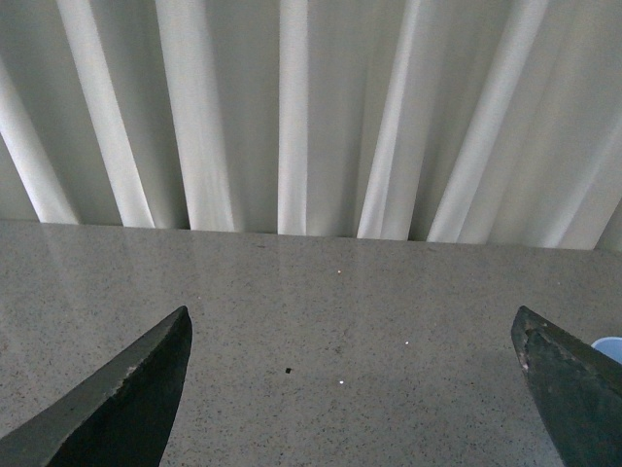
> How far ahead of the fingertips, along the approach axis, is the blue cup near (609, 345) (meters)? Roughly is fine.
0.16
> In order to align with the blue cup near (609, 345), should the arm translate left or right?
right
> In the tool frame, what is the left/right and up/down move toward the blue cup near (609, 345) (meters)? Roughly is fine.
0.25 right / 0.18 down
